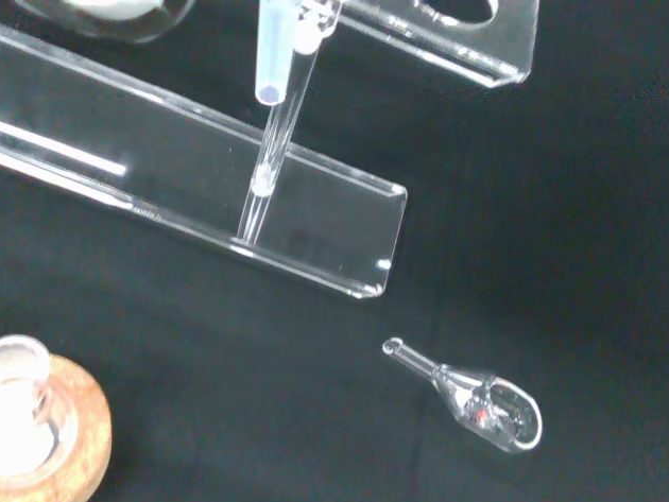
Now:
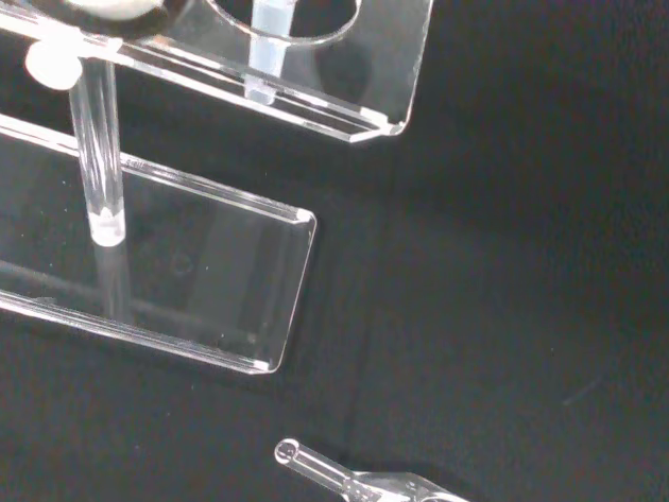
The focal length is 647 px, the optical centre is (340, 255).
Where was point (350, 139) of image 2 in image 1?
[491, 84]
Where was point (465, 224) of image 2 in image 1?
[516, 208]
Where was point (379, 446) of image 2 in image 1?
[456, 354]
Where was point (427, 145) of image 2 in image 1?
[486, 150]
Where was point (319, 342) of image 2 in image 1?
[410, 279]
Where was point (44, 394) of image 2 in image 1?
[220, 291]
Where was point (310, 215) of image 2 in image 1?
[403, 190]
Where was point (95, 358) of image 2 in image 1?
[253, 271]
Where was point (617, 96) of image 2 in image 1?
[632, 127]
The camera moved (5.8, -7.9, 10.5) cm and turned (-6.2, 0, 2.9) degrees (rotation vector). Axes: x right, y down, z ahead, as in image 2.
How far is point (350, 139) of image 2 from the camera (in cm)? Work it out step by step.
In image 1: (491, 84)
Lens distortion: small
With the camera's turn undone = (491, 84) rotated by (6.2, 0, -2.9) degrees = (485, -1)
Parallax in y = -1 - 139 = -140 px
Pixels from centre = -1 - 255 = -256 px
Depth = (focal length * move down - pixels from centre * move ahead) / parallax = (647 * (-7.9) - (-256) * 10.5) / (-140) = (-5111.3 - (-2688)) / (-140) = -2423.3 / (-140) = 17.3 cm
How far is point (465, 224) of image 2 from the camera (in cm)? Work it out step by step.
In image 1: (516, 208)
Lens distortion: small
With the camera's turn undone = (516, 208) rotated by (6.2, 0, -2.9) degrees = (514, 128)
Parallax in y = 128 - 224 = -96 px
Pixels from centre = 128 - 255 = -127 px
Depth = (focal length * move down - pixels from centre * move ahead) / parallax = (647 * (-7.9) - (-127) * 10.5) / (-96) = (-5111.3 - (-1333.5)) / (-96) = -3777.8 / (-96) = 39.4 cm
